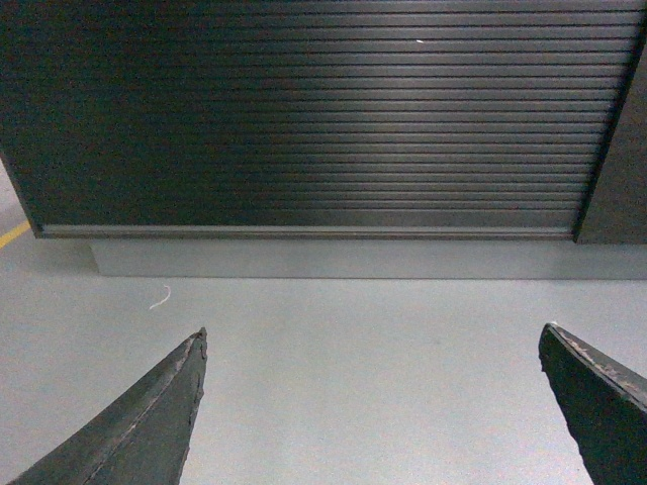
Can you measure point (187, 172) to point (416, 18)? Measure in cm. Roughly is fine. Approx. 59 cm.
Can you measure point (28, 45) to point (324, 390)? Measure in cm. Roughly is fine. Approx. 92 cm.
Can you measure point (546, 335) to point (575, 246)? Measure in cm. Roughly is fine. Approx. 111 cm.
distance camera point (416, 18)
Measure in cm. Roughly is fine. Approx. 77 cm.
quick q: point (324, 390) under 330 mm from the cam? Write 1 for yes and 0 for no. 0
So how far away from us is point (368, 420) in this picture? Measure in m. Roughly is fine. Approx. 0.75 m.
